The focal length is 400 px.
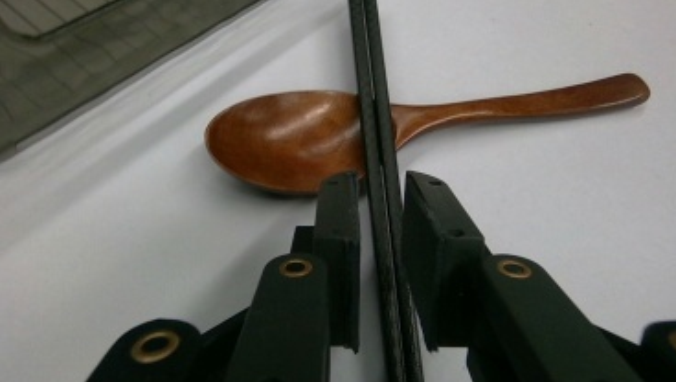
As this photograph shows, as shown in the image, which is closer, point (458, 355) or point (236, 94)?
point (458, 355)

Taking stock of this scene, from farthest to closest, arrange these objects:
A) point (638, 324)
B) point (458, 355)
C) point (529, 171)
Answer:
point (529, 171) → point (638, 324) → point (458, 355)

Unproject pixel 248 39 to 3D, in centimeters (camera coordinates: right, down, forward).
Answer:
(-4.0, -6.9, 18.0)

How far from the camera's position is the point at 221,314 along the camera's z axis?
0.124 metres

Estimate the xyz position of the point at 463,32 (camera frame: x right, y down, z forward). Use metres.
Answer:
(0.062, -0.078, 0.192)

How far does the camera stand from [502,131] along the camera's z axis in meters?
0.164

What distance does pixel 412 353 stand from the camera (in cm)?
10.1

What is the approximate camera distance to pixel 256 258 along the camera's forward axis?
133mm

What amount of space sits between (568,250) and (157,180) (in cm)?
15.0

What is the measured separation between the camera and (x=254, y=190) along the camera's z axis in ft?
0.474

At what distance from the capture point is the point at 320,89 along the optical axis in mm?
169

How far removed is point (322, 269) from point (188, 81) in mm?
127

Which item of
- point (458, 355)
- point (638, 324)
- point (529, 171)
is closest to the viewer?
point (458, 355)

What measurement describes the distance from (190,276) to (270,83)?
0.085 m

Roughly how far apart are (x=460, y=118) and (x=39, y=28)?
0.474 ft

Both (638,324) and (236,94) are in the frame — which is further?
(236,94)

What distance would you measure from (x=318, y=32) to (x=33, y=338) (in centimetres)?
15.7

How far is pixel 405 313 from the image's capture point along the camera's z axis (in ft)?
0.333

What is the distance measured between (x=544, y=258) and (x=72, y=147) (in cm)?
17.6

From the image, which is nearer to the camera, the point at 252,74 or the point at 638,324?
the point at 638,324

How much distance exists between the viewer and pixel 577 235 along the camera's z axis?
5.66 inches

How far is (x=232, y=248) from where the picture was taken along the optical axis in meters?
0.134

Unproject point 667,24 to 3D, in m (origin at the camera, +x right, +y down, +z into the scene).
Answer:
(0.176, -0.089, 0.205)
